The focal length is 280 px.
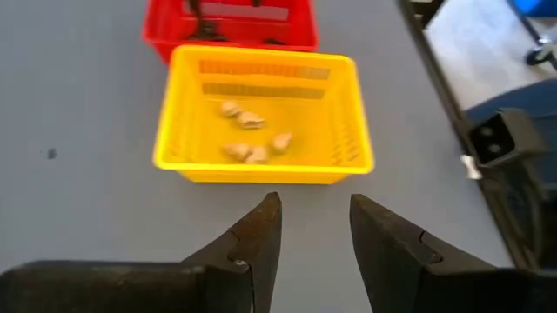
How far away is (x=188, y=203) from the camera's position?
235 millimetres

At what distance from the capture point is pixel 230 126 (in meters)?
0.268

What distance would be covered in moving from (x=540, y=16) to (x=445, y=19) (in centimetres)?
72.7

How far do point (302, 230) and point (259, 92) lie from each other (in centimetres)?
13.8

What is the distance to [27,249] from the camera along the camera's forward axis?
0.205 meters

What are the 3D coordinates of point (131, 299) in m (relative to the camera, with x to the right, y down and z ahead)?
(-0.020, 0.019, 0.037)

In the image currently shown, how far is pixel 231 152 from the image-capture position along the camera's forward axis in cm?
25.2

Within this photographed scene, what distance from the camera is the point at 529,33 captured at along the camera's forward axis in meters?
1.820

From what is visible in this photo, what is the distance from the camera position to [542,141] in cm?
24.1

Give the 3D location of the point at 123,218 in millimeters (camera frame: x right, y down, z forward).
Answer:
(-126, 47, 223)

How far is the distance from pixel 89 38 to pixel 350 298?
35.8 centimetres

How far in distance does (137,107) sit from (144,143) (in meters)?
0.040

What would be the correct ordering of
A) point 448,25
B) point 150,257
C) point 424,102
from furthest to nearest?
point 448,25 → point 424,102 → point 150,257

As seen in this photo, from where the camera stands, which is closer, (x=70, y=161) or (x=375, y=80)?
(x=70, y=161)

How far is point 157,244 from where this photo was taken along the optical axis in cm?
21.8

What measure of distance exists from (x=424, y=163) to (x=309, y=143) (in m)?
0.119

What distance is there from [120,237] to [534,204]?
1.134 feet

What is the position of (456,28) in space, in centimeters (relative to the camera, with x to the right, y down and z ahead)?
(109.7, -82.1, 174.2)

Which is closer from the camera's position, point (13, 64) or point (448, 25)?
point (13, 64)

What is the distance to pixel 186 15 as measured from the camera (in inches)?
12.64

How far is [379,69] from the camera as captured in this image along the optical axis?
1.084ft

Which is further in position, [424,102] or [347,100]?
[424,102]

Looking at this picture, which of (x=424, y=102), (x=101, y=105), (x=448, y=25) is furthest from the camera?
(x=448, y=25)
